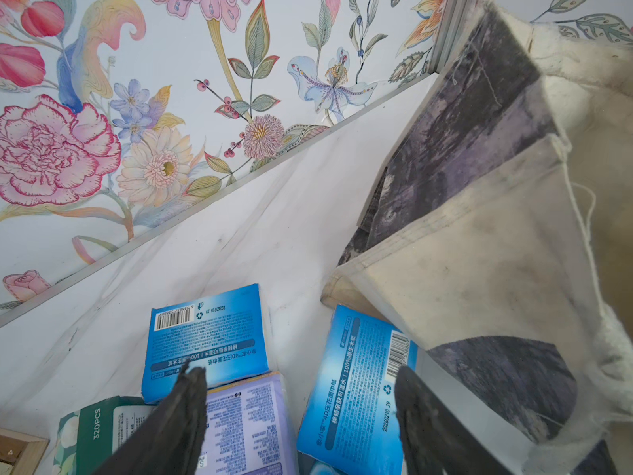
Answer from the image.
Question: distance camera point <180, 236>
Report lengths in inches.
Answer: Roughly 17.3in from the viewpoint.

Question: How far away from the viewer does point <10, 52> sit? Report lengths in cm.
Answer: It's about 25.1cm away.

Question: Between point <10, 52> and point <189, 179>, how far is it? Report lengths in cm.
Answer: Close to 24.3cm.

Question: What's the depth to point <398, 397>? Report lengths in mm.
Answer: It's 96mm away.

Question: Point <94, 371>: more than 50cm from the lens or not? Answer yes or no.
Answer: no

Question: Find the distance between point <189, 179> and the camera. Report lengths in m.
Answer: 0.463m.

